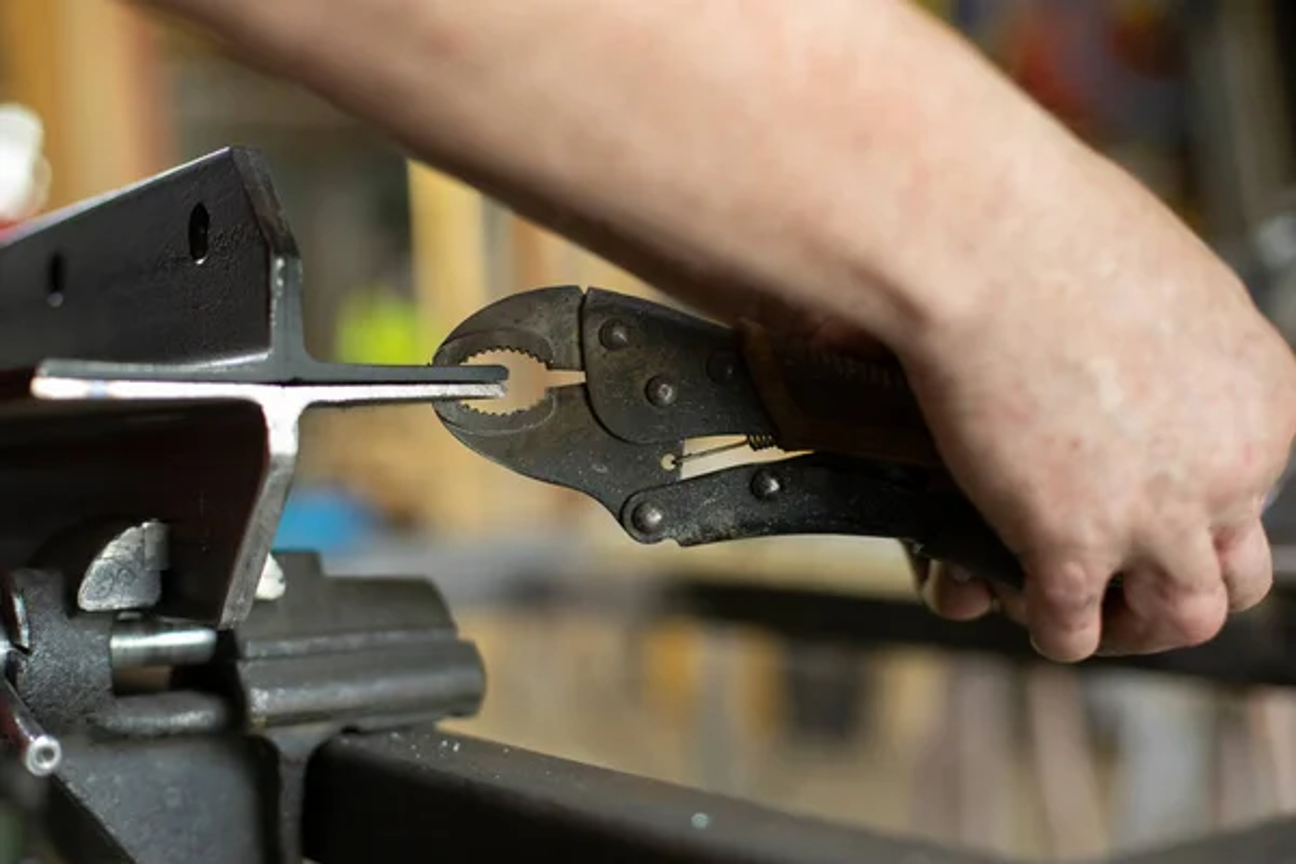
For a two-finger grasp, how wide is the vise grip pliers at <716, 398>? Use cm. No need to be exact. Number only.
6

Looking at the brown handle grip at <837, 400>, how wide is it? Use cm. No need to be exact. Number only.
3

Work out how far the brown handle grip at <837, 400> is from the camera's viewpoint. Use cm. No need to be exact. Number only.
58

